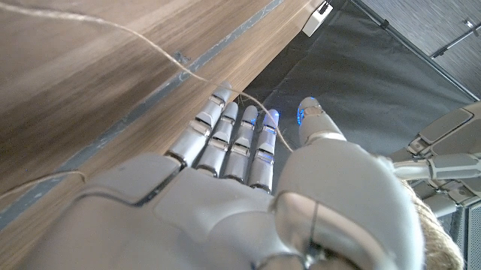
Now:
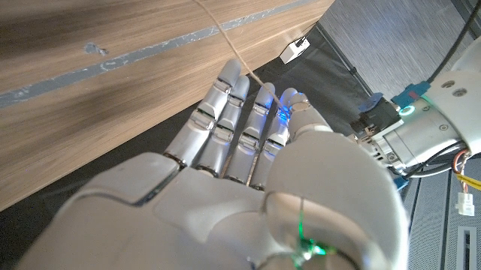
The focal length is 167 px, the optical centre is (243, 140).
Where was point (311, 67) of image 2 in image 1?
[337, 33]
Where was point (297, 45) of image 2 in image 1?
[320, 12]
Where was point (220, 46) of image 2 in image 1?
[264, 30]
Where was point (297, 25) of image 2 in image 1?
out of view
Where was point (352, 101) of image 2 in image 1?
[390, 59]
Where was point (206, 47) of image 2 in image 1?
[254, 34]
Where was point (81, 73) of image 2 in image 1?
[164, 89]
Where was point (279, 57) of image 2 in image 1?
[301, 31]
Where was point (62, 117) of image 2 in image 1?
[145, 140]
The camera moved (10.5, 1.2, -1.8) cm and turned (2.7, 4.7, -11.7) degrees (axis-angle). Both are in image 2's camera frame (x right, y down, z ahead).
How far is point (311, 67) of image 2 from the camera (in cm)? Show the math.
In image 1: (337, 33)
Lens distortion: small, but non-square pixels can throw off triangulation
Depth: about 84.3 cm
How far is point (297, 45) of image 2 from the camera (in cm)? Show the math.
In image 1: (320, 12)
Lens distortion: small, but non-square pixels can throw off triangulation
Depth: about 74.3 cm
